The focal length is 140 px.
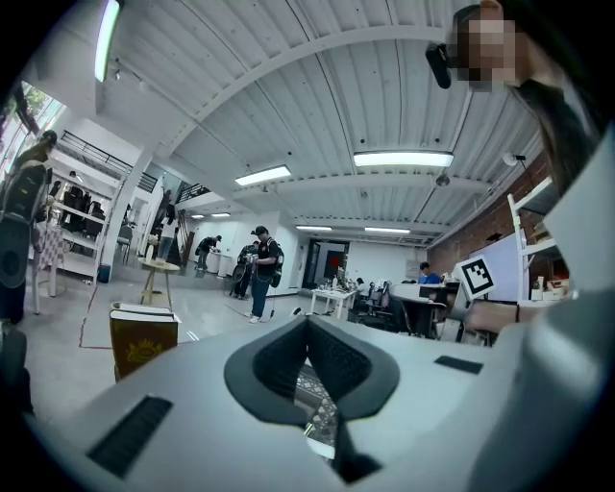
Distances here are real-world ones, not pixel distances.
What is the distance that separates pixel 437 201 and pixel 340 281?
292.2 cm

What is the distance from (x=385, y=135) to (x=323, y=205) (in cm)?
236.0

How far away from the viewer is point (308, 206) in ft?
12.948

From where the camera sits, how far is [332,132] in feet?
5.345

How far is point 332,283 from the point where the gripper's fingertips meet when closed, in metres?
3.362

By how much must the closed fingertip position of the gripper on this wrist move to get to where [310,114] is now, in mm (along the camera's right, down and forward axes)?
(60, -1646, 1312)

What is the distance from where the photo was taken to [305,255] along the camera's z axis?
5329 mm

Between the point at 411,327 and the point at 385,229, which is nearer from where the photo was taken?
the point at 411,327

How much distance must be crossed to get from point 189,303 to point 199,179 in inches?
108.67

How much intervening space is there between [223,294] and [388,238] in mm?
5387

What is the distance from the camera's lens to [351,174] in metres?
2.385

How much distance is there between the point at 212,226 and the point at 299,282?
12.656ft

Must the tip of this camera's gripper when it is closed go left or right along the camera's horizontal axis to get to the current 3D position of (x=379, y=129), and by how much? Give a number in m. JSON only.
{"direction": "right", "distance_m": 0.909}

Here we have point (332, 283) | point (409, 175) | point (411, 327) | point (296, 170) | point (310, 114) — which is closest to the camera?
point (411, 327)

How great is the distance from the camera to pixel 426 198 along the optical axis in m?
2.293

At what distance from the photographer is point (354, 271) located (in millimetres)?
4906

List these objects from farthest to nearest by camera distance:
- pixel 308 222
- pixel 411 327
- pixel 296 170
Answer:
1. pixel 308 222
2. pixel 296 170
3. pixel 411 327

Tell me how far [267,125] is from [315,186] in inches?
54.25

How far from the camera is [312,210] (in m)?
4.197

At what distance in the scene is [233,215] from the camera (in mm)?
4679

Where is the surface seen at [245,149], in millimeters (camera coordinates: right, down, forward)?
(-1026, -1643, 2128)

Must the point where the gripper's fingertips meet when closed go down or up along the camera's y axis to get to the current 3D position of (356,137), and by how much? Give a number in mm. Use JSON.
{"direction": "up", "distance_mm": 1491}

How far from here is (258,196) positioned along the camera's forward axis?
3807 mm

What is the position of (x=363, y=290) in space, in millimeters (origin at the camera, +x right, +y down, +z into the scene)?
(2018, 1589, 4694)

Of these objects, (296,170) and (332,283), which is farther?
(332,283)

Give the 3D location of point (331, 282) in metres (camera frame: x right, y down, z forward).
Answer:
(0.596, 0.864, 3.272)

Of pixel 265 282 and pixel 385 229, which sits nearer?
pixel 265 282
